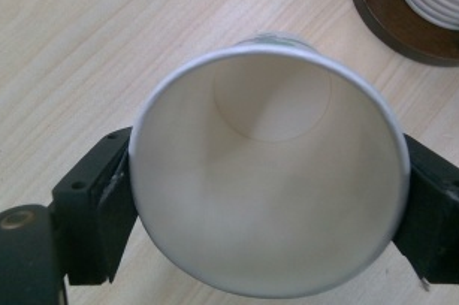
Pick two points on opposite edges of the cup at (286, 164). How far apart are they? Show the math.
Real span ~ 6.5 cm
Edge pixels: (141, 217), (397, 124)
Span in the image = sqrt((397 - 141)**2 + (217 - 124)**2) = 272 px
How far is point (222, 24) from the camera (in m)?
0.18
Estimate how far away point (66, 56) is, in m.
0.18
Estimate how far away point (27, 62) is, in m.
0.18
